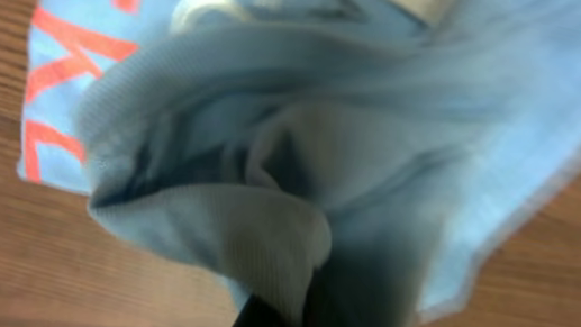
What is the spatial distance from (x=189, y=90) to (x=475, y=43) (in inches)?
4.19

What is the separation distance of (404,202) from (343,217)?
1.04 inches

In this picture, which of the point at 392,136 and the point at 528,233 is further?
the point at 528,233

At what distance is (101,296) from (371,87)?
166 mm

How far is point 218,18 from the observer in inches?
4.80

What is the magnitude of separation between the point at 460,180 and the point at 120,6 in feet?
0.47

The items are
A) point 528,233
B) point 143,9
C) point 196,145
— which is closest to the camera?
point 143,9

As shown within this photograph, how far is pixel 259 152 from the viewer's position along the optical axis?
5.48 inches

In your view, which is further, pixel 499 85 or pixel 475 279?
pixel 475 279

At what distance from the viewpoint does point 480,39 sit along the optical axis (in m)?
0.13

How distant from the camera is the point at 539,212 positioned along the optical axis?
0.17 metres

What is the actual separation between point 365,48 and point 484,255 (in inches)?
4.52

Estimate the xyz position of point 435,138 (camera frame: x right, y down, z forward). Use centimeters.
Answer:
(5.8, -1.0, 14.6)

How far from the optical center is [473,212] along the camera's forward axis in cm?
15.7

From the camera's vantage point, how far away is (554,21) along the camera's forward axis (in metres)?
0.13

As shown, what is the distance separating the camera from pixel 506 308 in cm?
18.1

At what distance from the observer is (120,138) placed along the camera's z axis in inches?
5.58

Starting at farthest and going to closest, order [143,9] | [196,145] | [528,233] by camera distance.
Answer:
1. [528,233]
2. [196,145]
3. [143,9]

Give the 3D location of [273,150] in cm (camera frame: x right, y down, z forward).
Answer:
(-0.6, -0.5, 13.9)

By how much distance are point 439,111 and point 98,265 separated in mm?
173

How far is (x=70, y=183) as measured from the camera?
0.16 meters

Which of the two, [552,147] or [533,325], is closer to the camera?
[552,147]

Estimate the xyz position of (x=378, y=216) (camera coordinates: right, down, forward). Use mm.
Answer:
(37, 22, 153)
